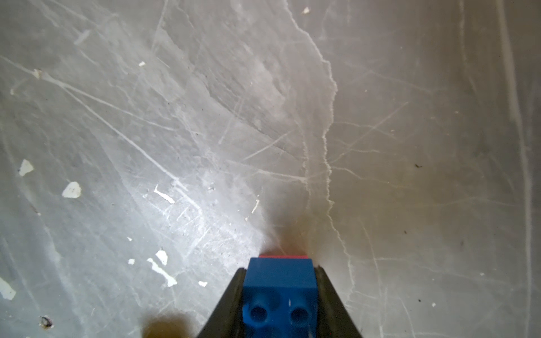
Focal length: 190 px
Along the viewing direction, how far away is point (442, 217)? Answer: 11.1 centimetres.
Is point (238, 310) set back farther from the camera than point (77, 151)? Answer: No.
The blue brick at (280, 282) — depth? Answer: 7.4 centimetres.
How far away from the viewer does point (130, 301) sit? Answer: 12.3 centimetres.
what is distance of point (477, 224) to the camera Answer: 11.2 centimetres.
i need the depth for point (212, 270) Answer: 11.9 centimetres.
